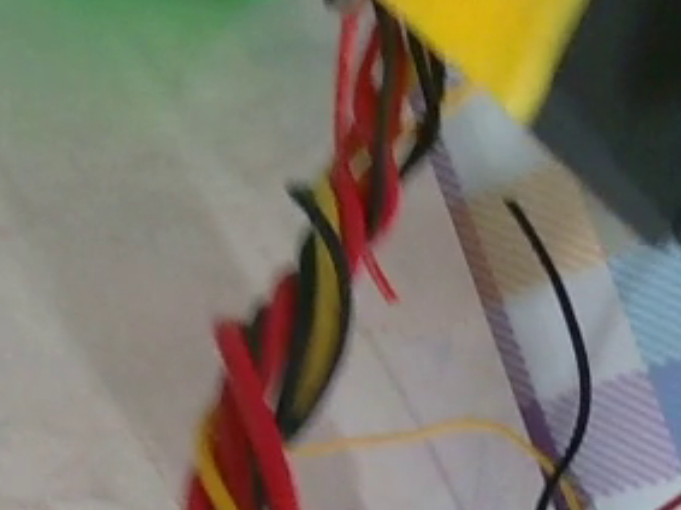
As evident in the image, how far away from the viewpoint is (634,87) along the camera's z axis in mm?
132

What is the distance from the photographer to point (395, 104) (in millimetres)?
138

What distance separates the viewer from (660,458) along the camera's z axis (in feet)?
2.372

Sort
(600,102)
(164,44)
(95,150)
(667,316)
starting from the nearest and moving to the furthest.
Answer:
(600,102)
(95,150)
(164,44)
(667,316)

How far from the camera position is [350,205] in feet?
0.420

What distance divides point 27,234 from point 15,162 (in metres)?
0.029

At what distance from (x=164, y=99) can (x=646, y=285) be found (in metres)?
0.426

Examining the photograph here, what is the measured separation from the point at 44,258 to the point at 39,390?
5.2cm

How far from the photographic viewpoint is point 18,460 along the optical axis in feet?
0.985

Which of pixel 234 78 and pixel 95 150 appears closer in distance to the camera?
pixel 95 150

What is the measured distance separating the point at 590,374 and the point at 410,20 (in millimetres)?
649

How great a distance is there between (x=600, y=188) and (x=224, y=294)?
30.8 cm

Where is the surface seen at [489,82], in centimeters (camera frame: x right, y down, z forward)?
(2.0, -2.3, 13.0)

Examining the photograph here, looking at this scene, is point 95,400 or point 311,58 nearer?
point 95,400

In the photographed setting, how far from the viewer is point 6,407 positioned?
305 mm

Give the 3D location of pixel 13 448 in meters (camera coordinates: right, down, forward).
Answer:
(-0.107, 0.063, 0.301)

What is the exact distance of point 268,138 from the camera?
51.6 cm

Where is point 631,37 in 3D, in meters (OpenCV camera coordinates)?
(0.038, -0.028, 0.128)

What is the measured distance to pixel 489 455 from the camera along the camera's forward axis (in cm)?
61.0

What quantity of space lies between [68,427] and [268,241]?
7.03 inches

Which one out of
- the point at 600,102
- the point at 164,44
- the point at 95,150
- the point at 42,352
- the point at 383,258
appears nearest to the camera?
the point at 600,102

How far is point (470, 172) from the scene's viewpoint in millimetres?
780

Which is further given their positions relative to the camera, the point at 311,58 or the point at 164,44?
the point at 311,58
